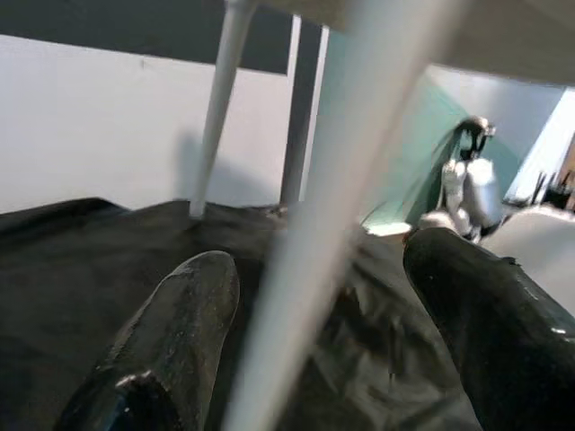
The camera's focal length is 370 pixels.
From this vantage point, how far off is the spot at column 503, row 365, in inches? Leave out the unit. 2.5
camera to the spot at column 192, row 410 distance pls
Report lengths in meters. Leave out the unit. 0.067
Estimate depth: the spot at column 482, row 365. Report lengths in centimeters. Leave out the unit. 6.8
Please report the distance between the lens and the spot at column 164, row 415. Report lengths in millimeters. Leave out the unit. 58
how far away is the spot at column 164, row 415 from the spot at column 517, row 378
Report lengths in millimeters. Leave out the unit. 59
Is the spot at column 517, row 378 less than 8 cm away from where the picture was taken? Yes.
